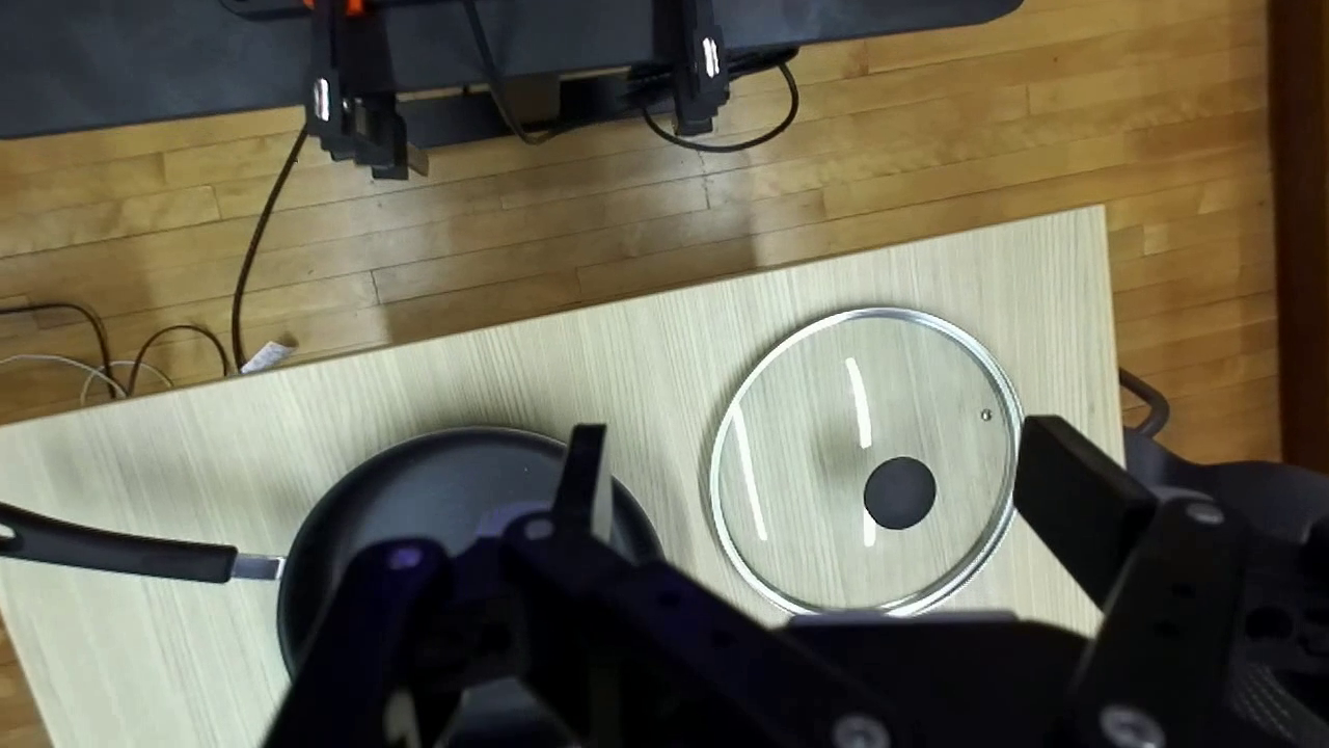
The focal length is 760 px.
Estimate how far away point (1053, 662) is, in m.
0.090
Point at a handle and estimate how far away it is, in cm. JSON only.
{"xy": [48, 541], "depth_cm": 46.2}
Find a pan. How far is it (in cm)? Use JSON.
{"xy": [440, 489], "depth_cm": 58.8}
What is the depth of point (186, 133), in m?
1.157
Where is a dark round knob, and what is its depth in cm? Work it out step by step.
Position in the image: (901, 484)
Edge pixels: (864, 492), (936, 492)
Span in pixels = 936 - 864 = 72 px
Physical span ≈ 5.7 cm
Depth = focal length × physical span / span in pixels = 760 × 5.7 / 72 = 60.2 cm
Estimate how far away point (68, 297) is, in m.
1.170
